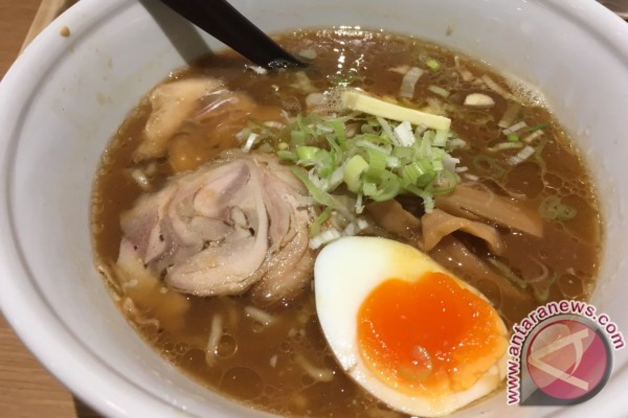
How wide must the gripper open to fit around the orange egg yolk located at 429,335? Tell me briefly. About 3.6 centimetres across.
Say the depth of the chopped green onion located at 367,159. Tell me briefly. Maybe 21.6 centimetres.
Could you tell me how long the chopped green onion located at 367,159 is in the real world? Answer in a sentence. My estimate is 5.9 centimetres.
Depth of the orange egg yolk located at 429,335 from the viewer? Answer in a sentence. It's about 19.6 centimetres away.
